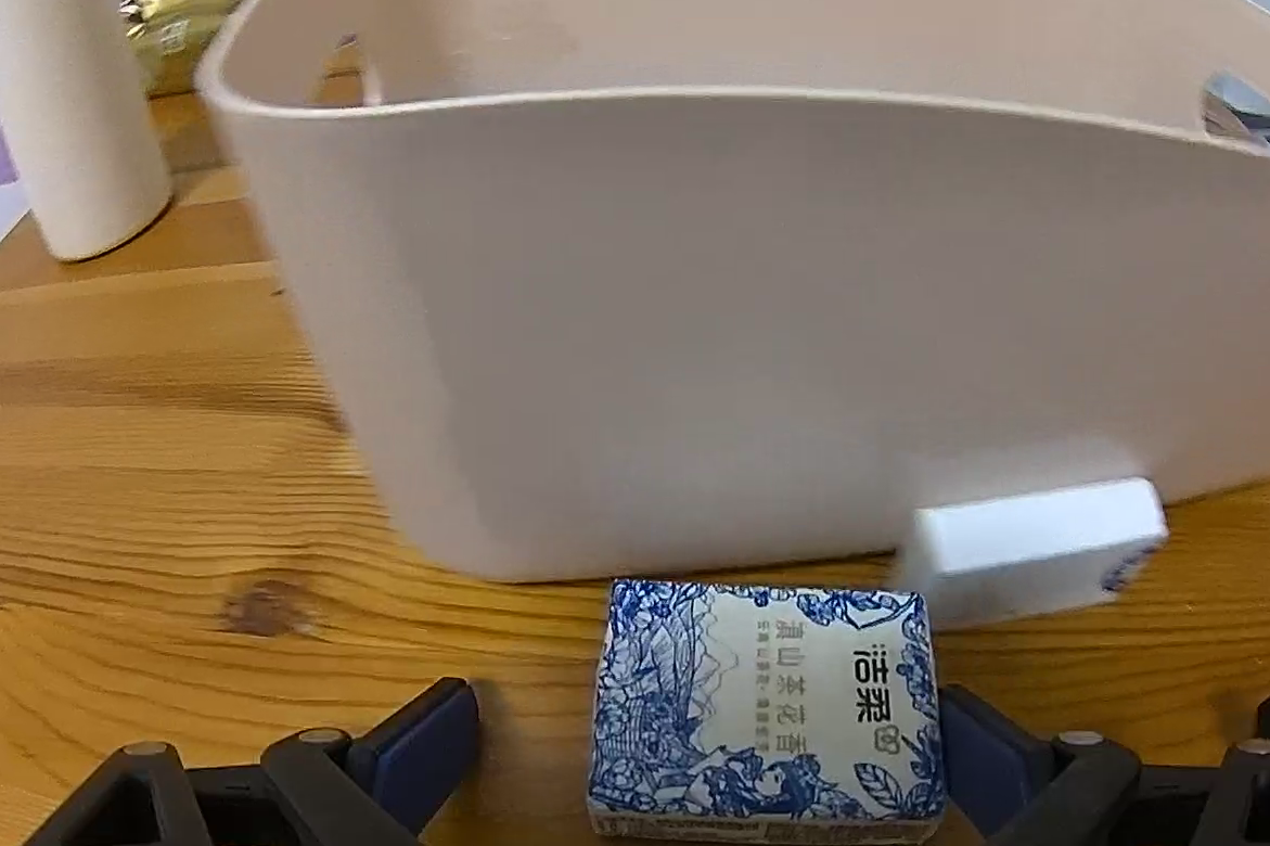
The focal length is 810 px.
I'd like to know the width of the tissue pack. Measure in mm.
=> 60 millimetres
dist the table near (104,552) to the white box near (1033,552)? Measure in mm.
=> 227 millimetres
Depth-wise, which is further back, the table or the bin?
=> the table
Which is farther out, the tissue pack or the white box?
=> the white box
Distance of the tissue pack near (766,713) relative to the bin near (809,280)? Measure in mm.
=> 72 millimetres
